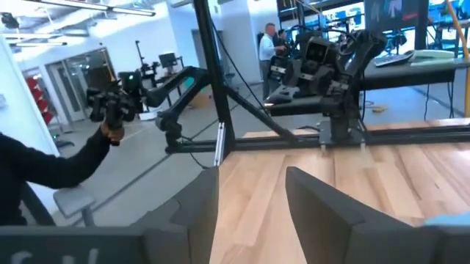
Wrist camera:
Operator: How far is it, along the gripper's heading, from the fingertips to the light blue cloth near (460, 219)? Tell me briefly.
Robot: That'd be 20cm.
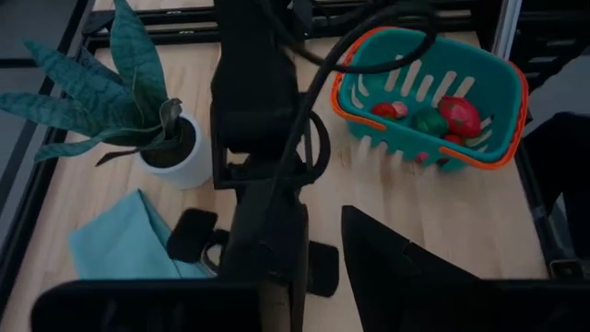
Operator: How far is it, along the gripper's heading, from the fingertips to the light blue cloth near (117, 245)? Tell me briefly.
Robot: That'd be 26cm.
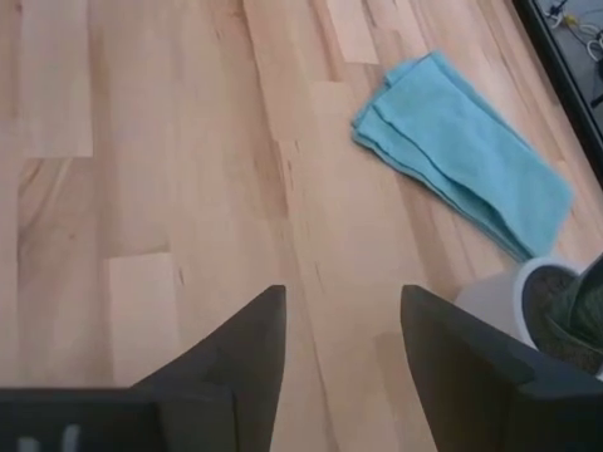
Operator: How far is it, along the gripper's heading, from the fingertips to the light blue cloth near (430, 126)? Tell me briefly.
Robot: That'd be 32cm.
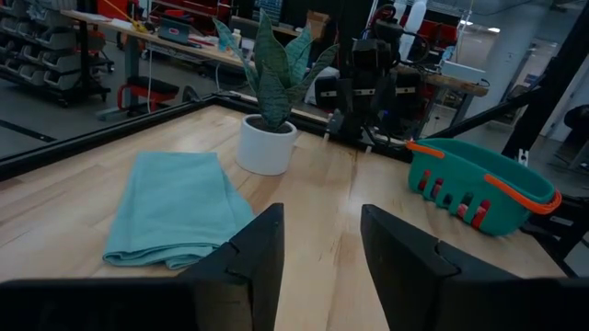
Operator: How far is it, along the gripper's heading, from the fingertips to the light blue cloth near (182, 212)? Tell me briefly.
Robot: That'd be 21cm.
